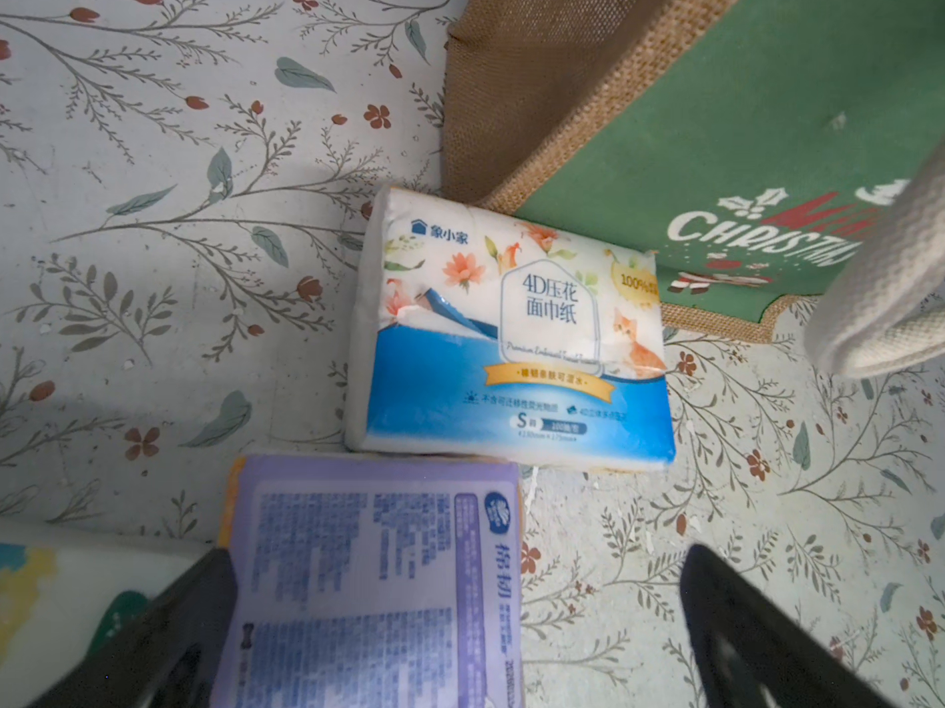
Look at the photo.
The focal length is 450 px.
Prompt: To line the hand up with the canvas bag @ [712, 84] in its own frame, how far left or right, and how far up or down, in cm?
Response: Right 7.0 centimeters, up 8.5 centimeters

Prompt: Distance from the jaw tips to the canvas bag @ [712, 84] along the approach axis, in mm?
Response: 74 millimeters

